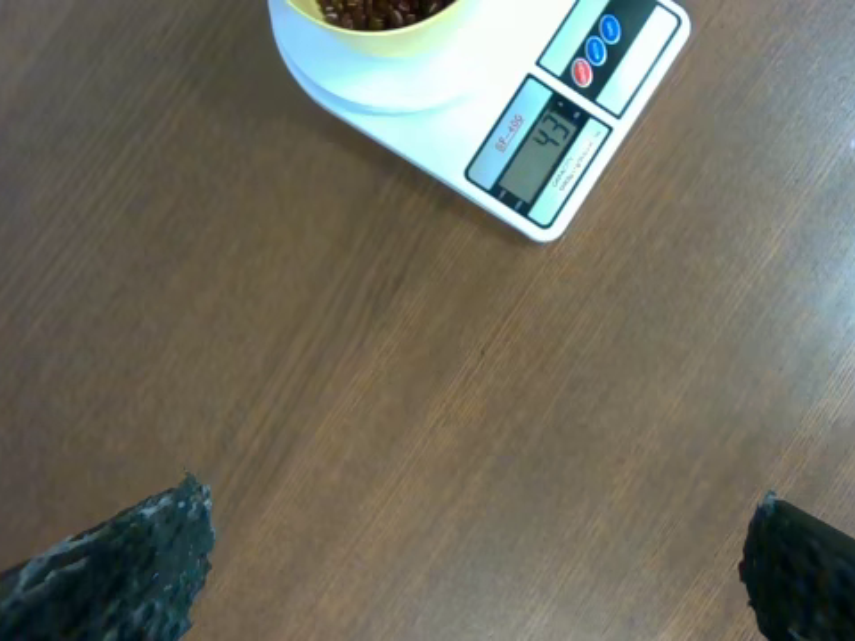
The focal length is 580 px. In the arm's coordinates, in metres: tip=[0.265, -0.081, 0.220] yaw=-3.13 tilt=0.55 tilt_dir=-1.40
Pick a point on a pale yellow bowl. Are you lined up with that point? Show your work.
Pale yellow bowl: pixel (421, 38)
Where the gripper would land: (523, 416)
Error right in the picture ≈ -0.049 m
Error up in the picture ≈ 0.185 m
Picture right, in the arm's axes = (cos(yaw), sin(yaw)) = (cos(-3.13), sin(-3.13)) = (-1.000, -0.012)
Picture up, in the arm's axes = (-sin(yaw), cos(yaw)) = (0.012, -1.000)
Move = error right × picture right + error up × picture up = -0.049 × (-1.000, -0.012) + 0.185 × (0.012, -1.000) = (0.051, -0.184) m
Target = tip + move = (0.265, -0.081) + (0.051, -0.184) = (0.316, -0.265) m
Length of the move = √(0.051² + (-0.184)²) = 0.191 m
Lined up (within 0.02 m)? 0.191 ≥ 0.02, so no
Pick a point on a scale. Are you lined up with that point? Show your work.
Scale: pixel (508, 109)
Where the gripper would land: (523, 416)
Error right in the picture ≈ -0.008 m
Error up in the picture ≈ 0.166 m
Picture right, in the arm's axes = (cos(yaw), sin(yaw)) = (cos(-3.13), sin(-3.13)) = (-1.000, -0.012)
Picture up, in the arm's axes = (-sin(yaw), cos(yaw)) = (0.012, -1.000)
Move = error right × picture right + error up × picture up = -0.008 × (-1.000, -0.012) + 0.166 × (0.012, -1.000) = (0.010, -0.166) m
Target = tip + move = (0.265, -0.081) + (0.010, -0.166) = (0.275, -0.247) m
Length of the move = √(0.010² + (-0.166)²) = 0.166 m
Lined up (within 0.02 m)? 0.166 ≥ 0.02, so no
